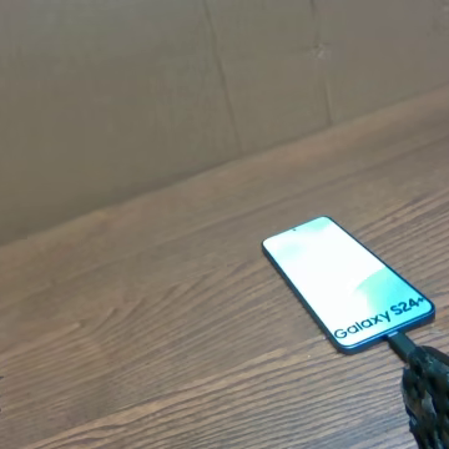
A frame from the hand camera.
How far forward is the phone, measured from the fingertips along where the gripper points (cm)? Reply in plain English.

18.0 cm from the fingertips.

Lateral offset direction of the phone relative to the TCP: left or right? Reply in plain English.

Right!

